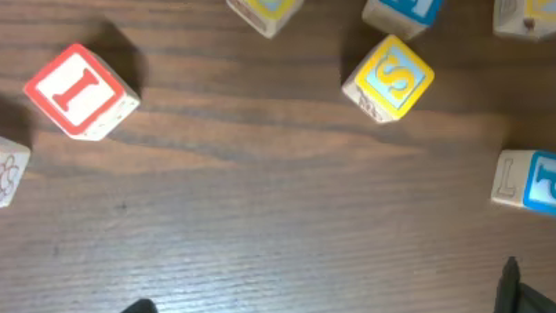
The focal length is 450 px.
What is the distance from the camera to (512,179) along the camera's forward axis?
8.88 inches

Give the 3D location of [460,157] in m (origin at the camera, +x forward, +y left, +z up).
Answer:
(0.243, -0.103, -0.001)

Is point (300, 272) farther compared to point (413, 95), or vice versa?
point (300, 272)

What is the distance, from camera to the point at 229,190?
0.233 metres

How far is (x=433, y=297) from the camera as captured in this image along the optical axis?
0.242 meters

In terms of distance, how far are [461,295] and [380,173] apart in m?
0.086

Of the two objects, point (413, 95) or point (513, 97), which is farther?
point (513, 97)

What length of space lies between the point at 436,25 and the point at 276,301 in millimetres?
174

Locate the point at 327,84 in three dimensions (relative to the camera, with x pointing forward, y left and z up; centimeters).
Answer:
(23.7, -2.7, 3.8)

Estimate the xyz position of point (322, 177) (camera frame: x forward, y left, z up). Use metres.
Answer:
(0.237, -0.024, -0.011)

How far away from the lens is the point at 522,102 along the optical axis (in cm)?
24.6

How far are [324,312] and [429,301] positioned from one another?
0.060m

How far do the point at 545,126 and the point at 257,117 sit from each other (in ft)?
0.547

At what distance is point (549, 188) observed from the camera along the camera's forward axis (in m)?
0.215

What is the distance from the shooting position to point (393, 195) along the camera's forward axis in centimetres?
24.0

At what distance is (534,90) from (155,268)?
0.231 meters

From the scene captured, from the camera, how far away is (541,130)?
0.247 m

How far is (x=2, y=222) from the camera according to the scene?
0.226m

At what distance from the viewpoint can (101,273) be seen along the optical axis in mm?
229

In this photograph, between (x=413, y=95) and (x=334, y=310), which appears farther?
(x=334, y=310)

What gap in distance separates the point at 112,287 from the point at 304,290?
0.317 feet
